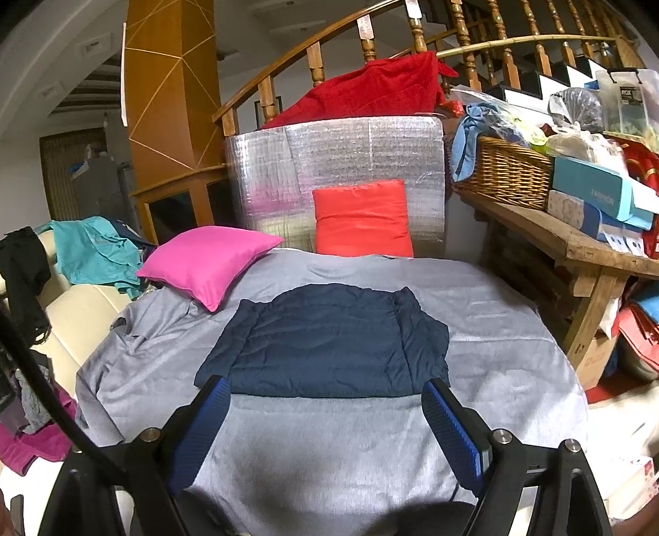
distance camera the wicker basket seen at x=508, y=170 ~70.0 centimeters
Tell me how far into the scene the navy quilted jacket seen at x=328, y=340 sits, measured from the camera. ~50.7 centimeters
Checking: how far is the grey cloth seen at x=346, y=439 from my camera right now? ~37.2 centimeters
